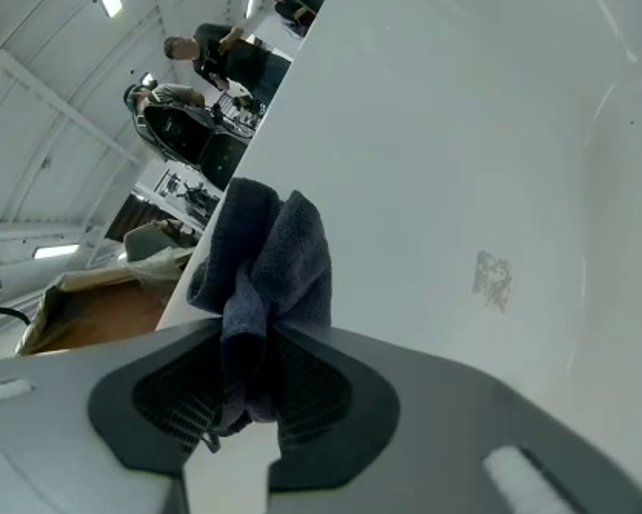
Input: What's the camera depth reading for the dark cloth at (260, 263)? Round it. Use a full sentence.
Output: The distance from the camera to the dark cloth at (260, 263) comes out to 0.10 metres.
Input: Would you say the spot at pixel (230, 246) is behind the spot at pixel (111, 145), depth-wise, from the camera's view? Yes or no?
Output: No
Input: The dark cloth at (260, 263) from the spot at pixel (111, 145), distance? Round it. Use a full sentence.
Output: Measured in 3D, the distance from the dark cloth at (260, 263) to the spot at pixel (111, 145) is 4.44 metres.
Input: how much deeper in the frame is the spot at pixel (177, 28) than the spot at pixel (416, 265)
Round it. Use a full sentence.
Output: The camera's distance to the spot at pixel (177, 28) is greater than its distance to the spot at pixel (416, 265) by 1.90 metres.
Input: Report the depth value at the spot at pixel (90, 110). Round it. Use a full sentence.
Output: Along the camera's viewing axis, the spot at pixel (90, 110) is 1.66 metres out.
Input: Who's farther from the camera here, the spot at pixel (319, 283) or the spot at pixel (130, 57)? Use a full sentence.
Output: Of the spot at pixel (319, 283) and the spot at pixel (130, 57), the one sitting further away is the spot at pixel (130, 57).
Input: Say how far the spot at pixel (90, 110) is from the spot at pixel (177, 28). Round it. Use a full sentence.
Output: The distance of the spot at pixel (90, 110) from the spot at pixel (177, 28) is about 2.02 metres.
Input: Judging from the image, how far is the spot at pixel (130, 57) from the spot at pixel (416, 265)? Round it. Use a full sentence.
Output: The vector from the spot at pixel (130, 57) to the spot at pixel (416, 265) has a length of 3.98 metres.
